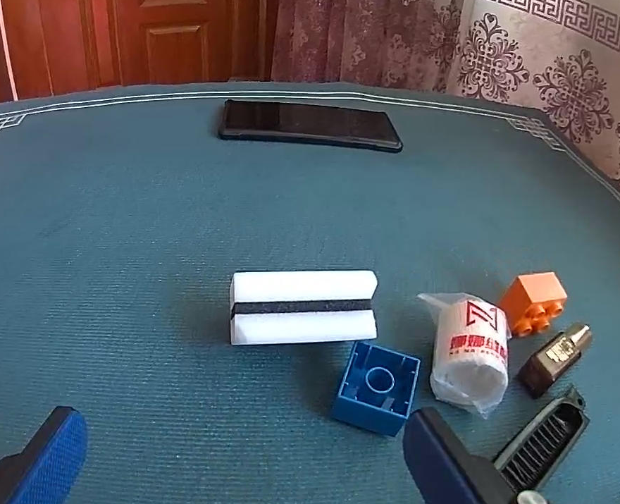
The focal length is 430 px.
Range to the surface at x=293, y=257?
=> 26.0 cm.
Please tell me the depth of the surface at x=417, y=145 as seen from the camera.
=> 40.0 cm.
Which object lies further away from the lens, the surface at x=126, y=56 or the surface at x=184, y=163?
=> The surface at x=126, y=56.
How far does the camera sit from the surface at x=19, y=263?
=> 22.8 cm.
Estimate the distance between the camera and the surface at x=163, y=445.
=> 16.1 cm.
